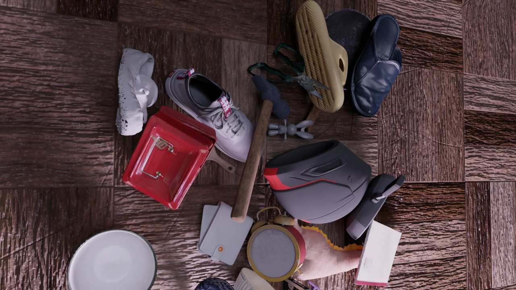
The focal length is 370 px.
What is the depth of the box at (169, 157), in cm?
71.4
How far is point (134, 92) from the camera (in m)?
0.62
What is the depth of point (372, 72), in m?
0.87
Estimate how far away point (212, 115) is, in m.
0.72
